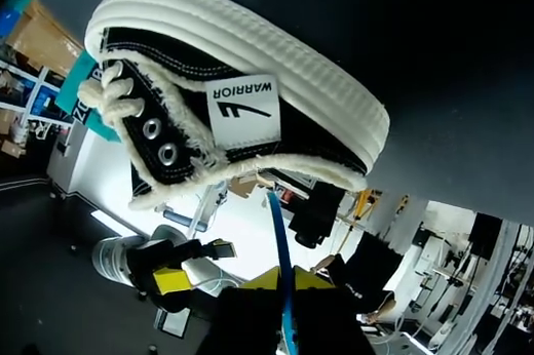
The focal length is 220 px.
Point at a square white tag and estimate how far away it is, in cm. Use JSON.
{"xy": [242, 104], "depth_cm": 10.0}
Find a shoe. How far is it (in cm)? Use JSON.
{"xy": [181, 52], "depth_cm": 9.0}
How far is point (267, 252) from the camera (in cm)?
341.9
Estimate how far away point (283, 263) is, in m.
0.094
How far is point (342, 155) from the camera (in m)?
0.119
